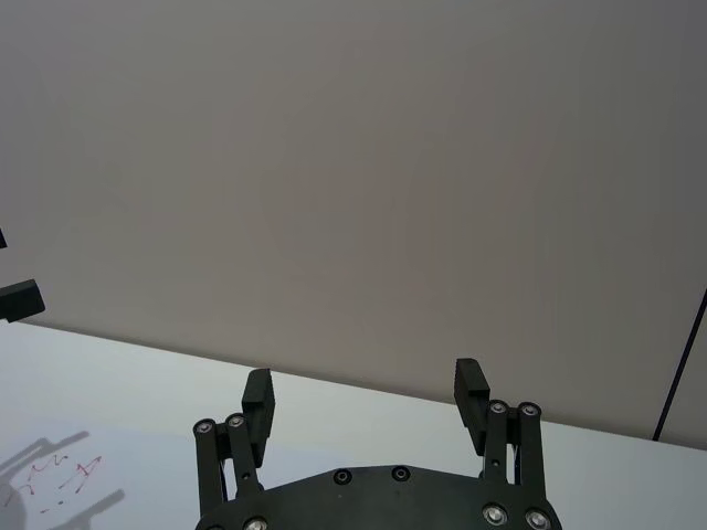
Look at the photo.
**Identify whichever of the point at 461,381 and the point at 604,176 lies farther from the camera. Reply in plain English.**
Between the point at 604,176 and the point at 461,381, the one that lies farther from the camera is the point at 604,176.

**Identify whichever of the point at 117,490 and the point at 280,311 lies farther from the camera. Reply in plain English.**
Between the point at 280,311 and the point at 117,490, the one that lies farther from the camera is the point at 280,311.

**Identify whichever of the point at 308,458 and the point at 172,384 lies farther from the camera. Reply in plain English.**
Between the point at 172,384 and the point at 308,458, the one that lies farther from the camera is the point at 172,384.

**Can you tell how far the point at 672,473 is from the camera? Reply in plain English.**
Along the camera's viewing axis, the point at 672,473 is 0.370 m out.

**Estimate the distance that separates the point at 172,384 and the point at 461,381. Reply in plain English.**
The segment joining the point at 172,384 and the point at 461,381 has a length of 0.360 m.

